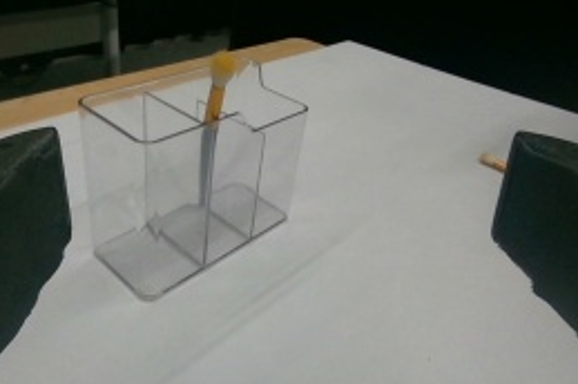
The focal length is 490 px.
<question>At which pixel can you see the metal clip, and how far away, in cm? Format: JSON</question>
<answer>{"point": null, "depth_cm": null}</answer>
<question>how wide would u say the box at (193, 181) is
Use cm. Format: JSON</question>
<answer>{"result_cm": 13.4}</answer>
